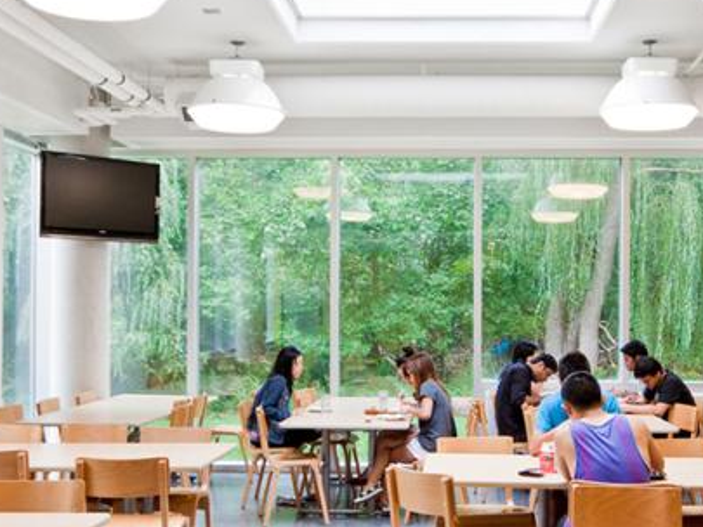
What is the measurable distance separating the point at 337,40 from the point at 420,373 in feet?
9.24

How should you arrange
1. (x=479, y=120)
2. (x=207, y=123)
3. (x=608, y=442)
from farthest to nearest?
(x=479, y=120), (x=207, y=123), (x=608, y=442)

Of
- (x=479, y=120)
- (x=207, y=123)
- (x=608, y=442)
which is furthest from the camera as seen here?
(x=479, y=120)

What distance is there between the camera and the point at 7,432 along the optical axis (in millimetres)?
6913

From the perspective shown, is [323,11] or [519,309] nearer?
[323,11]

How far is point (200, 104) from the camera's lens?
7.51 m

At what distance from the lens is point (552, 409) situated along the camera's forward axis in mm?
6421

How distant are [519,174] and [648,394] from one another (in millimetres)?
3042

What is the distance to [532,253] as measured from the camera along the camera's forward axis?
1073cm

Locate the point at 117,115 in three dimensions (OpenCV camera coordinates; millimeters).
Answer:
(-2153, -1373, 9429)

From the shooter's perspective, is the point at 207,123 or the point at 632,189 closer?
the point at 207,123

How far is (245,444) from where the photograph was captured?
8666 millimetres

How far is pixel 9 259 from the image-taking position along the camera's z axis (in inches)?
407

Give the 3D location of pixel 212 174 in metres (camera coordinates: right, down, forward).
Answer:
(-1.52, -0.99, 11.19)

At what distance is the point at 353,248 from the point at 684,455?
546 cm

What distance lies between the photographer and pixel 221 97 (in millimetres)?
7476

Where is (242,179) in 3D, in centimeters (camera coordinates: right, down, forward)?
(-119, -93, 1113)

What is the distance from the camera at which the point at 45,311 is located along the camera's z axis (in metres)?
11.0

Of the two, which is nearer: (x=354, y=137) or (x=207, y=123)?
(x=207, y=123)

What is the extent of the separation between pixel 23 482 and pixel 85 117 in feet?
17.5

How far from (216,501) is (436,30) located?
14.9 feet

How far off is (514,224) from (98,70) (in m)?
4.83

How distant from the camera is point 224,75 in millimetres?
7777
